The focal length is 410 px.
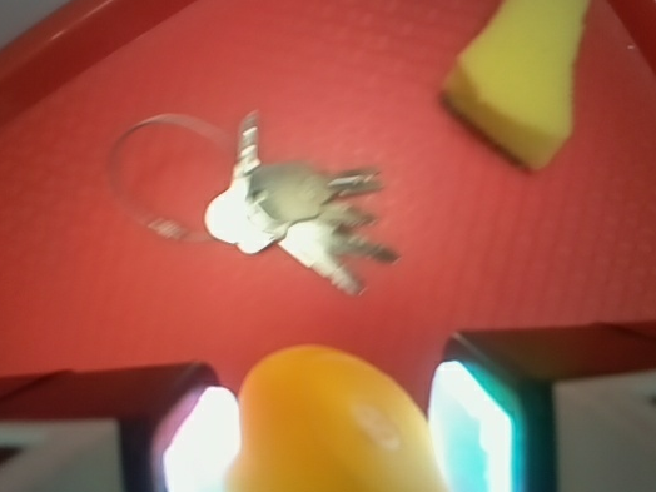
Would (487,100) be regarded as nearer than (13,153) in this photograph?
Yes

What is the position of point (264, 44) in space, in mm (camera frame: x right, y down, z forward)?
(-25, -80, 163)

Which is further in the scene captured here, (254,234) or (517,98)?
(254,234)

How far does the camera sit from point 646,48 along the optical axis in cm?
15.6

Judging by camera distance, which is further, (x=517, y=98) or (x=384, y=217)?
(x=384, y=217)

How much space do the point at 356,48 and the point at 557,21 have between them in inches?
2.85

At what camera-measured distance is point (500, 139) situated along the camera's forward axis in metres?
0.148

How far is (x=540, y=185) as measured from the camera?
159 mm

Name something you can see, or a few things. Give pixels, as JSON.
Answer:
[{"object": "duck", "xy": [336, 453]}]

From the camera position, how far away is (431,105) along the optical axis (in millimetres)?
160

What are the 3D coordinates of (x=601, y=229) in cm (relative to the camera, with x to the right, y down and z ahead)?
(10.9, -0.6, 15.8)

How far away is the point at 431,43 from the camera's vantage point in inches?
6.32

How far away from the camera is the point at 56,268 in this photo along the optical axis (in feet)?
0.540

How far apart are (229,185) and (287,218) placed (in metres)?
0.028

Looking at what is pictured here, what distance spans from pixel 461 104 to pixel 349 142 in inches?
1.70

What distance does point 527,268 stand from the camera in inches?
6.25

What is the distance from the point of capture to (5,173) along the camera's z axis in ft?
0.543

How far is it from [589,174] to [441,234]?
0.064m
